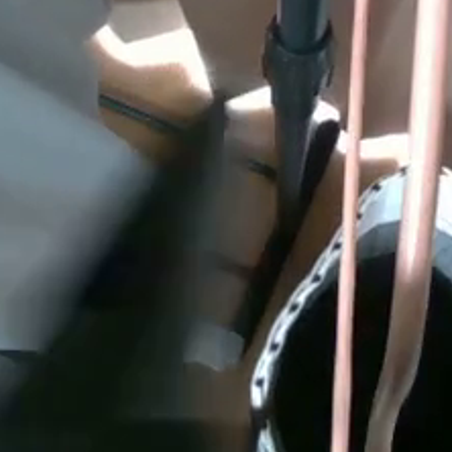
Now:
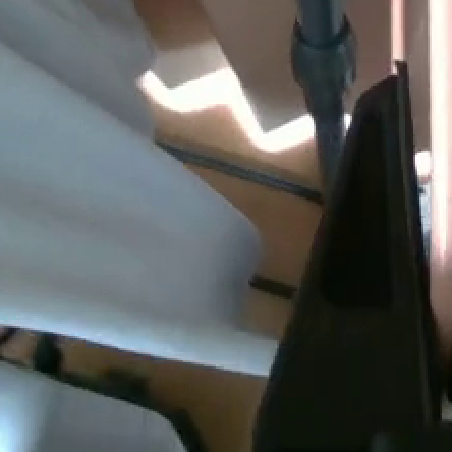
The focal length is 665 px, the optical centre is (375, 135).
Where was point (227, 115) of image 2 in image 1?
[179, 73]
